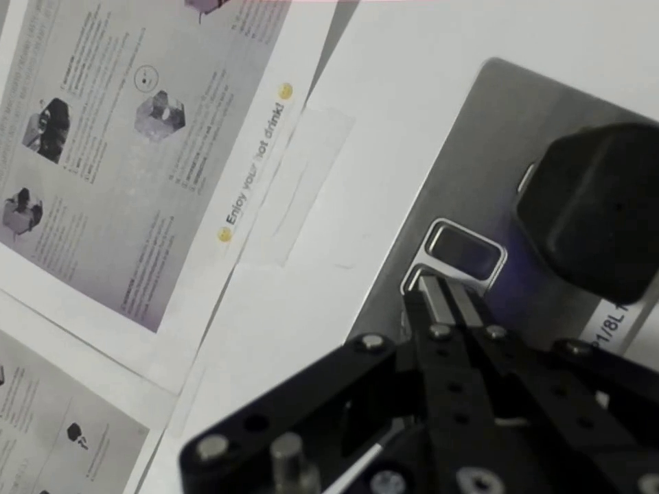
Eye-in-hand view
(1) Which sits closer to the camera, the socket seen at <494, 186> or point <81, 369>, in this frame?
Solution: the socket seen at <494, 186>
(2) Please compare point <363, 364> and point <99, 427> and say which is nearer to the camera.
Solution: point <363, 364>
(3) For this image, is the camera closer to point <39, 146> or not, when compared with point <351, 154>?
Solution: no
(4) Let me know the depth of point <336, 40>.
Solution: 17.9 cm
(5) Need depth of point <277, 64> from the camera.
Solution: 18.6 cm
(6) need distance the socket seen at <494, 186> to point <351, 154>
Solution: 5.4 cm
